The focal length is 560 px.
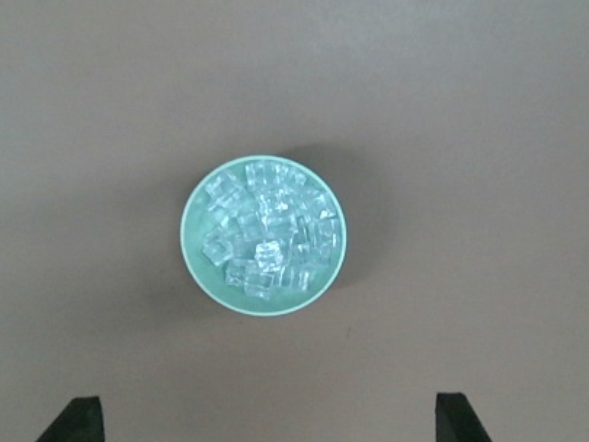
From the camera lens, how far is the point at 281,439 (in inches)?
22.14

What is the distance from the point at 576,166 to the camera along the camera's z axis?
48.4cm

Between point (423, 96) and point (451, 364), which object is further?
point (451, 364)

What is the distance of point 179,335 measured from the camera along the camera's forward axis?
21.21 inches

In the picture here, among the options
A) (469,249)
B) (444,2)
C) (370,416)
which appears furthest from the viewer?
(370,416)

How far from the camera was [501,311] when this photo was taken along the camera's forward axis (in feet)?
1.706

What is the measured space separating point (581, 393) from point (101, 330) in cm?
46.3

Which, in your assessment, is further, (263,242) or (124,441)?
(124,441)

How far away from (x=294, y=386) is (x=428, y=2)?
369mm

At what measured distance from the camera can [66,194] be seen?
50.9cm

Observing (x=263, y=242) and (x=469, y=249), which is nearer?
(x=263, y=242)

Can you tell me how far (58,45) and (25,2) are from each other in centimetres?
4.4

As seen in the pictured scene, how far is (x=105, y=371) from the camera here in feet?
1.808

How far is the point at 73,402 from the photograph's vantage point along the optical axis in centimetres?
14.8

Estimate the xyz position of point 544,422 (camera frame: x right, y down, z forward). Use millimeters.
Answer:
(244, 196, 547)

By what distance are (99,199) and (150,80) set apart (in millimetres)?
117

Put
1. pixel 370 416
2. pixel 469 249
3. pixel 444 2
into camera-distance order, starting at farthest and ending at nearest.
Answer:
1. pixel 370 416
2. pixel 469 249
3. pixel 444 2

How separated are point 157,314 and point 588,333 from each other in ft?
1.325

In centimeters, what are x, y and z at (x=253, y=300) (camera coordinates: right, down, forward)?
(-3.4, 6.7, 48.4)

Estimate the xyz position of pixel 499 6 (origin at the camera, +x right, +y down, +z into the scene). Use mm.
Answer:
(170, -178, 454)

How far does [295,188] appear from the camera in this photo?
1.526 feet

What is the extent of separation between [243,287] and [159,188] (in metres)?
0.117

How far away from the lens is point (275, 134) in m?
0.488
